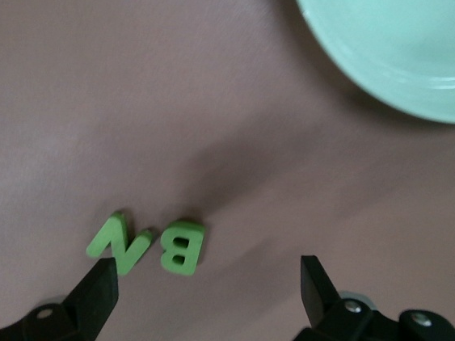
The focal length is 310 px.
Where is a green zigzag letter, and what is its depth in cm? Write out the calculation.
Location: (111, 235)
Edge pixels: (99, 231), (141, 257)
Span in the image = √((141 − 99)² + (257 − 231)²) = 49 px
Actual span ≈ 3.0 cm
Distance from the camera = focal length × actual span ÷ span in the image = 310 × 3.0 ÷ 49 = 19.0 cm
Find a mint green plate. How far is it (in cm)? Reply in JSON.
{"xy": [399, 18], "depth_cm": 16.1}
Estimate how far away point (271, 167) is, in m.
0.186
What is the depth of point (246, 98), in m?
0.177
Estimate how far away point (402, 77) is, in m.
0.160
